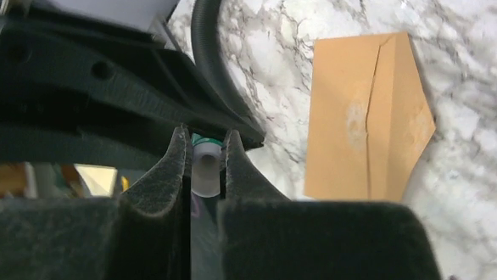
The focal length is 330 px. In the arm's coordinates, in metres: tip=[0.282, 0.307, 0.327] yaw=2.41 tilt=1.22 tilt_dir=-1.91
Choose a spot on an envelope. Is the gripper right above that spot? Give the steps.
Envelope: pixel (371, 124)
Where the gripper would land: (243, 136)
Offset right in the picture: about -0.061 m (as if seen from straight overhead; perspective puts the point's pixel right of the landing spot)
Offset up in the picture: about 0.025 m
Picture right, in the arm's axes = (cos(yaw), sin(yaw)) = (cos(2.41), sin(2.41)) = (-0.744, 0.668)
Picture up, in the arm's axes = (-sin(yaw), cos(yaw)) = (-0.668, -0.744)
Move = offset right * picture right + offset up * picture up = -0.061 * (-0.744, 0.668) + 0.025 * (-0.668, -0.744) = (0.029, -0.059) m
Target = tip + move = (0.282, 0.307) + (0.029, -0.059) = (0.311, 0.248) m
Length of the move = sqrt(0.029^2 + (-0.059)^2) = 0.066 m
Lined up (within 0.02 m)? 0.066 >= 0.02, so no
